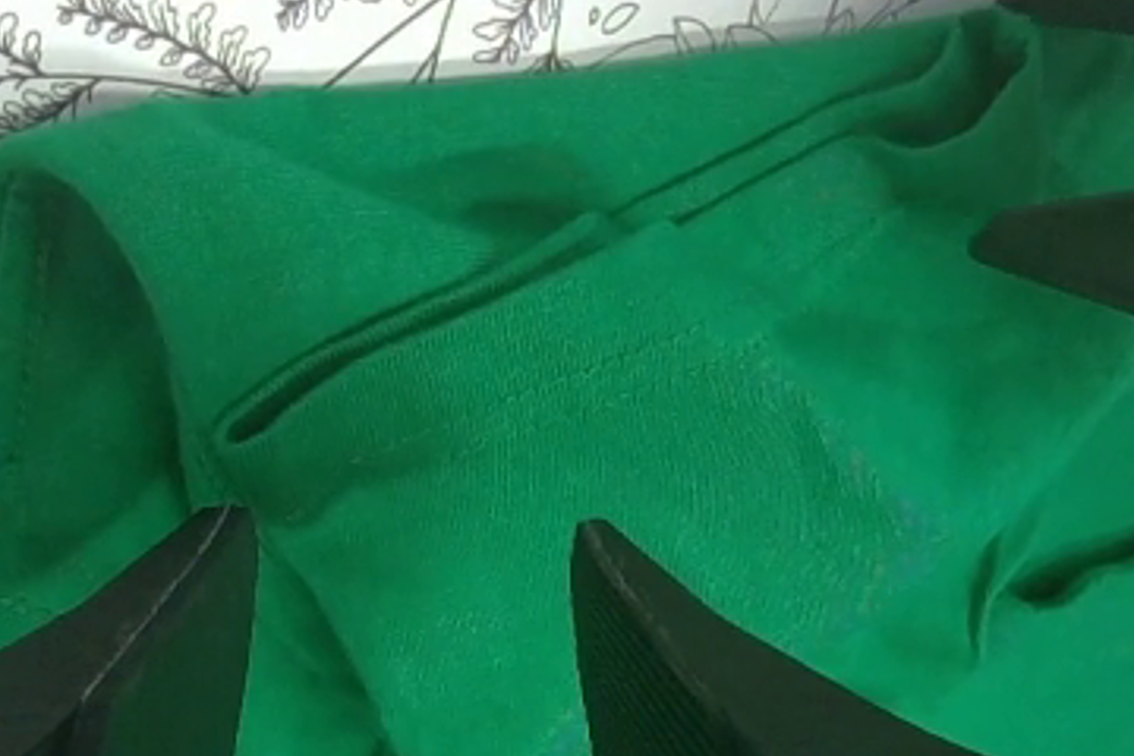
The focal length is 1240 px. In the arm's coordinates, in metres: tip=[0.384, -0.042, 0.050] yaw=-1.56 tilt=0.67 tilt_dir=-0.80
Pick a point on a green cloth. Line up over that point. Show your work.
Green cloth: pixel (672, 300)
Going straight down, the gripper lands at: (356, 499)
Offset right in the picture ~ 0.046 m
Offset up in the picture ~ 0.021 m
Picture right, in the arm's axes = (cos(yaw), sin(yaw)) = (cos(-1.56), sin(-1.56)) = (0.011, -1.000)
Picture up, in the arm's axes = (-sin(yaw), cos(yaw)) = (1.000, 0.011)
Move = offset right * picture right + offset up * picture up = 0.046 * (0.011, -1.000) + 0.021 * (1.000, 0.011) = (0.022, -0.046) m
Target = tip + move = (0.384, -0.042) + (0.022, -0.046) = (0.406, -0.088) m
Distance to move = sqrt(0.022**2 + (-0.046)**2) = 0.051 m
Lined up before moving (within 0.02 m)? 0.051 >= 0.02, so no
